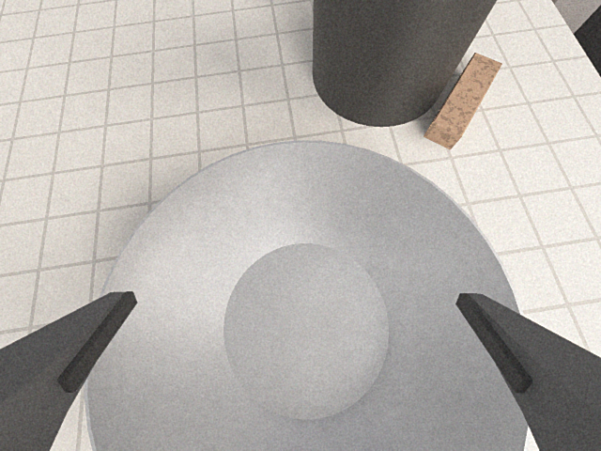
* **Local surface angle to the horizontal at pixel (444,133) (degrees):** 89°
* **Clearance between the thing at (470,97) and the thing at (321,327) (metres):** 0.065 m
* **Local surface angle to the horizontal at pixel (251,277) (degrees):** 0°
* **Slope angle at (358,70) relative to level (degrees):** 90°
